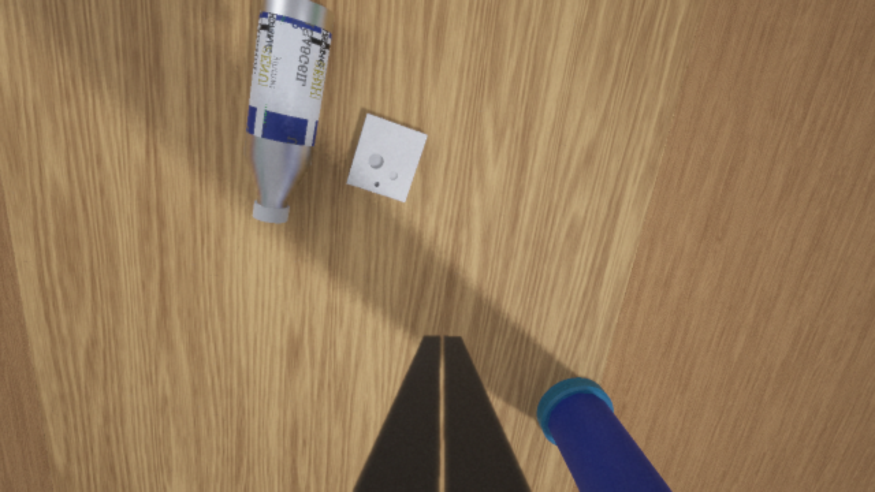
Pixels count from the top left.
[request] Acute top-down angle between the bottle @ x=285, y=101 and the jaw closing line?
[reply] About 76 deg.
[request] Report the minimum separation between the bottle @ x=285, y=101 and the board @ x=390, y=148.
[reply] About 3.4 centimeters.
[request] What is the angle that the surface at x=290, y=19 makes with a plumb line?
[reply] About 88 deg.
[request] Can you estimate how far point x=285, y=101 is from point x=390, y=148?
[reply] About 9.9 centimeters.
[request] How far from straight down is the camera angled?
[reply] About 19 deg.
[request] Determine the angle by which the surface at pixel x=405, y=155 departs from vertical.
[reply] About 90 deg.
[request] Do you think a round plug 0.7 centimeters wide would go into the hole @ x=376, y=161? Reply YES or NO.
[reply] YES.
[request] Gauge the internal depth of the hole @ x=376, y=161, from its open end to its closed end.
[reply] About 0.7 centimeters.
